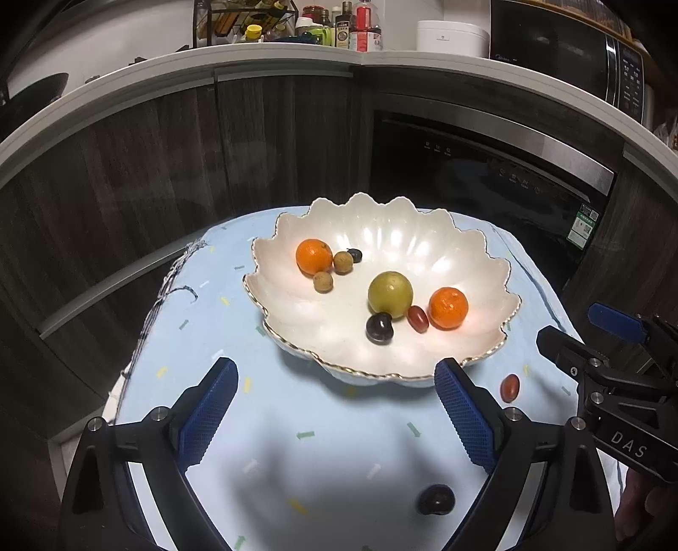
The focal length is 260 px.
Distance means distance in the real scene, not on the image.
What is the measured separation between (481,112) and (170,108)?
0.588 m

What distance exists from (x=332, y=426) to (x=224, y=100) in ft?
1.802

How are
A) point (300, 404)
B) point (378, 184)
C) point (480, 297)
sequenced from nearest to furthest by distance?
point (300, 404)
point (480, 297)
point (378, 184)

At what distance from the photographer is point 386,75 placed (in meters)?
0.472

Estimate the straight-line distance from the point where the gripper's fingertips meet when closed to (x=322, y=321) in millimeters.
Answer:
140

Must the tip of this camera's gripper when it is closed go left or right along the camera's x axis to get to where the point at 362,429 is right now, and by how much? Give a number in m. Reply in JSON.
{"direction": "right", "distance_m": 0.022}

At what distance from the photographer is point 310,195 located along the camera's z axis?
656mm

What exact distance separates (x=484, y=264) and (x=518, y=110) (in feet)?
1.139

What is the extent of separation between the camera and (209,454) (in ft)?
0.547

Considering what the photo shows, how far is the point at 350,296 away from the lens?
0.981ft

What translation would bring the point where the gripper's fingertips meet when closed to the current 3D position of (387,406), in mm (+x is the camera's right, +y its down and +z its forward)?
(46, 66, 79)

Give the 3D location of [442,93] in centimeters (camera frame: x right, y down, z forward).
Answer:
(23.0, -42.2, 40.7)

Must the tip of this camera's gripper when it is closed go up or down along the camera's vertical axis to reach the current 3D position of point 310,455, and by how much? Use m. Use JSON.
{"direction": "down", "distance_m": 0.096}

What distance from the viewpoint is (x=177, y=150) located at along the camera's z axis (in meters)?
0.374

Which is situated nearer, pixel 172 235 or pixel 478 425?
pixel 478 425

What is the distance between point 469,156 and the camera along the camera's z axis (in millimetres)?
447

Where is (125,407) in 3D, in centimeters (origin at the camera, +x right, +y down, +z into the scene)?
(-20.8, 11.6, 17.7)

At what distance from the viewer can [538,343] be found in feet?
0.389

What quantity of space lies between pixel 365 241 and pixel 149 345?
30.6cm

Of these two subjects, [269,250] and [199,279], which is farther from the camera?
[199,279]

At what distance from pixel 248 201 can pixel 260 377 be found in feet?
1.465

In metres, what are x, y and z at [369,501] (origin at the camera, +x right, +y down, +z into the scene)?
(0.025, 0.158, 0.148)

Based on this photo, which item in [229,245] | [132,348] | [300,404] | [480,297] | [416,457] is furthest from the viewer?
[132,348]

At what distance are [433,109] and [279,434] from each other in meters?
0.631

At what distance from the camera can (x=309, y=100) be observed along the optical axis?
1.584 feet

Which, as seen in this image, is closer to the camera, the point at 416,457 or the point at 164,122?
the point at 416,457

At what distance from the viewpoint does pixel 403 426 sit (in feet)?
0.638
